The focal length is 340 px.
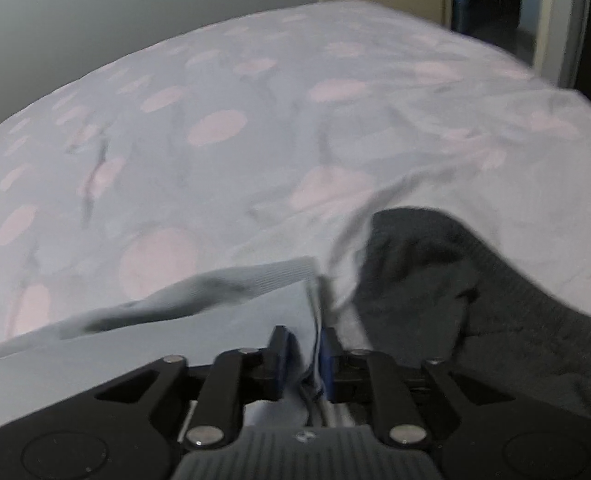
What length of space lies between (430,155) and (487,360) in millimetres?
199

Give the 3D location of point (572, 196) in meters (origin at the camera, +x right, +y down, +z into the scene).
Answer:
(0.251, -0.043, 0.239)

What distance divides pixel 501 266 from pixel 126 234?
0.291 metres

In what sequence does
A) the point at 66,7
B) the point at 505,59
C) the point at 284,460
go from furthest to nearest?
the point at 66,7 → the point at 505,59 → the point at 284,460

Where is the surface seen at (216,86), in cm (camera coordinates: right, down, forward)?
(-11.5, -22.2, 45.8)

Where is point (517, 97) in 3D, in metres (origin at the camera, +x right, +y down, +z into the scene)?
(0.286, -0.191, 0.357)

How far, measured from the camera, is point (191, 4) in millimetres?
1273

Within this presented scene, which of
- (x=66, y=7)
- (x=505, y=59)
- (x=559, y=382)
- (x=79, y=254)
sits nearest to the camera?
(x=559, y=382)

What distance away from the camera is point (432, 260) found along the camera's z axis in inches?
7.51

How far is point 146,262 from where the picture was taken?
25.4cm

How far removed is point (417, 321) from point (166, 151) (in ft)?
1.022

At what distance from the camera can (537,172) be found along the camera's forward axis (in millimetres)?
263

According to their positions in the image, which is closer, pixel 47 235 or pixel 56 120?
pixel 47 235

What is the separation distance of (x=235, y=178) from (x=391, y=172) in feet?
0.445

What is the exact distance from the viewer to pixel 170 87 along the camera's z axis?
1.623 feet

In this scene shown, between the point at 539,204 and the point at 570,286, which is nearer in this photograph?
the point at 570,286

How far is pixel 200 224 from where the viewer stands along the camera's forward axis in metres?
0.272

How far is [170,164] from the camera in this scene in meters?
0.337

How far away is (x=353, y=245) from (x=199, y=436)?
0.191 metres

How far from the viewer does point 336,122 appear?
0.342 m

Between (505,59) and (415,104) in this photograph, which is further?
(505,59)

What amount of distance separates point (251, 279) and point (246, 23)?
80.2 cm

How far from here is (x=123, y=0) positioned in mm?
1154
